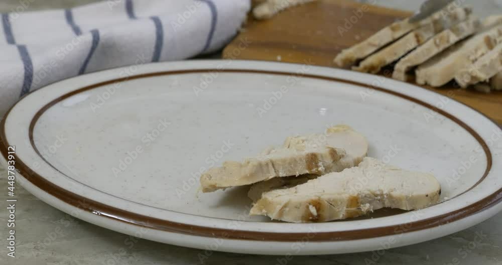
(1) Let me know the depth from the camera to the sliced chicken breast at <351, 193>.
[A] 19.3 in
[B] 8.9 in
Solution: [A] 19.3 in
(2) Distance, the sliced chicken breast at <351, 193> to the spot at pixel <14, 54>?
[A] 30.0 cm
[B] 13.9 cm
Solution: [A] 30.0 cm
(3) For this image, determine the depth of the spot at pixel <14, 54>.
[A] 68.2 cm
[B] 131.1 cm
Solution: [A] 68.2 cm
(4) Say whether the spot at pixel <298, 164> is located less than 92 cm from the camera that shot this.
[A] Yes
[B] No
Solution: [A] Yes
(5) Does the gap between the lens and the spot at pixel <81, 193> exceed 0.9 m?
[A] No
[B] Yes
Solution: [A] No
